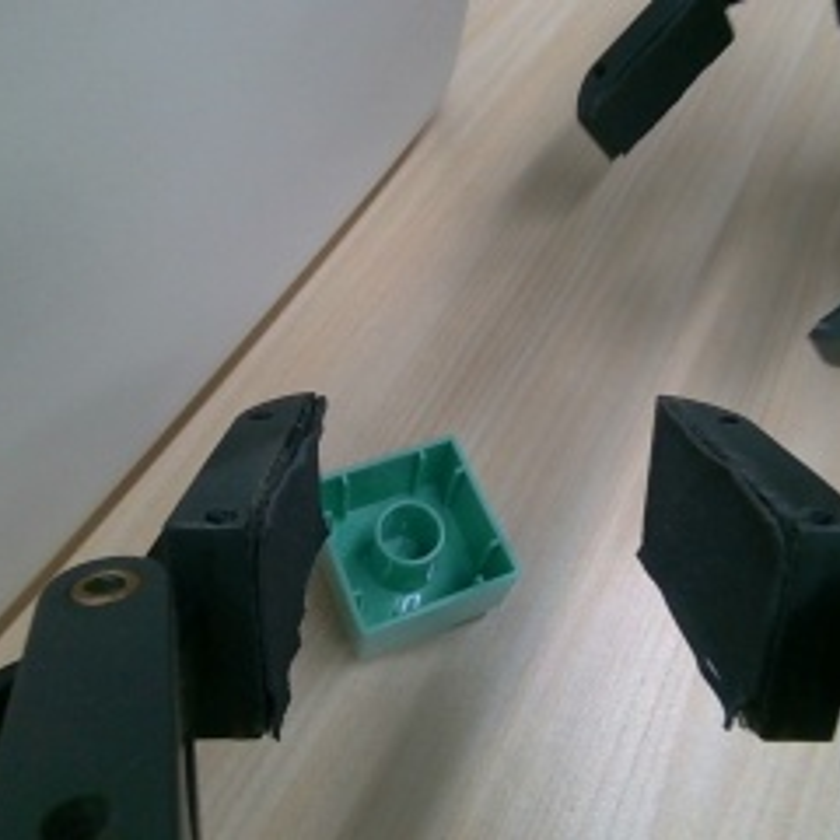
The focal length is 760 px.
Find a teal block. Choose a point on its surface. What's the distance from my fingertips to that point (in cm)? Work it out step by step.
Where the fingertips would meet: at (488, 470), depth ≈ 11.4 cm
Teal block: at (414, 558), depth ≈ 15.1 cm
Forward = object depth − fingertip depth = 15.1 − 11.4 = 3.7 cm
Right of the fingertips ≈ -1.1 cm
Down from the fingertips ≈ 2.0 cm
Straight-line distance = √(forward² + right² + down²) = √(3.7² + (-1.1)² + 2.0²) = 4.3 cm
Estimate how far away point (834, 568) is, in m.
0.071
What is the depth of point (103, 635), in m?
0.064
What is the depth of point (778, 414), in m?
0.193
